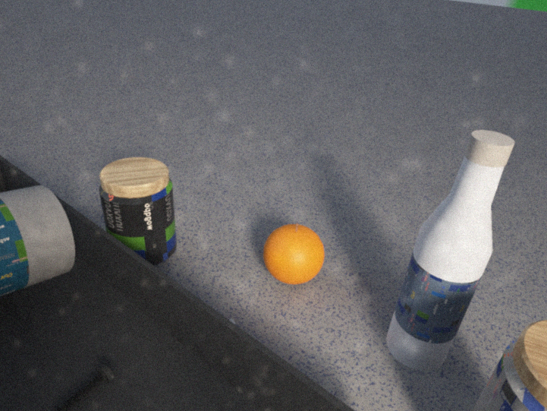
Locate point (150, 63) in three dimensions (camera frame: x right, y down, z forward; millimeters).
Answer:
(-376, -434, 1298)

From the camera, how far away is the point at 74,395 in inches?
13.72

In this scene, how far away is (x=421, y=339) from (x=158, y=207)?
30.4cm

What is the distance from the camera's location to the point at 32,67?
117.9cm

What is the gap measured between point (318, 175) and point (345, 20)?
1.904 metres

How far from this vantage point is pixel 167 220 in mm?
492

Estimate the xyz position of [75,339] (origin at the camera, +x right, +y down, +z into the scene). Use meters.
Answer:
(-0.192, 0.131, 0.409)

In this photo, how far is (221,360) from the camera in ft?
1.219

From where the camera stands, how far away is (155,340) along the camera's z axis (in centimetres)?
41.4

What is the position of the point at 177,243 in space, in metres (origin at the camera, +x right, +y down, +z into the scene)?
(-0.125, 0.050, 0.552)

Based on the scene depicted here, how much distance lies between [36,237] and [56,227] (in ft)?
0.059

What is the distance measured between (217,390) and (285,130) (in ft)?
2.084

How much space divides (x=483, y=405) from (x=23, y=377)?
14.70 inches

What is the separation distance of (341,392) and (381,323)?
0.102m

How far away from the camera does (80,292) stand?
46.2 centimetres

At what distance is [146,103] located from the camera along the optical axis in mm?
993

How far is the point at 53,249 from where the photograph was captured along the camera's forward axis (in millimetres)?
370

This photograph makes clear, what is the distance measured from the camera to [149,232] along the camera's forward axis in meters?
0.479
